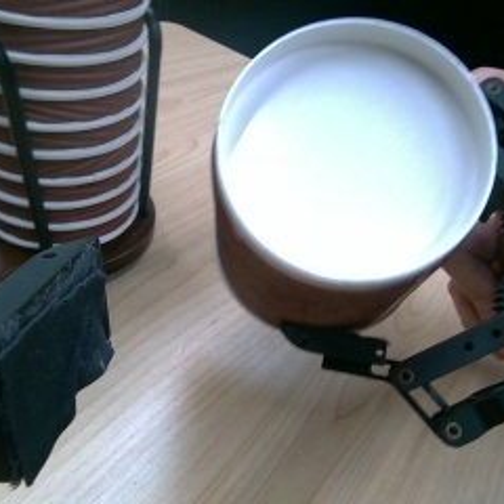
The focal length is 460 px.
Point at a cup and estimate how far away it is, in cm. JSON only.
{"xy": [355, 143], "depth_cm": 11.2}
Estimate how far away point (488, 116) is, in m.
0.105
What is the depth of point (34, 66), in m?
0.174
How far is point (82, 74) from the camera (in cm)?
18.4
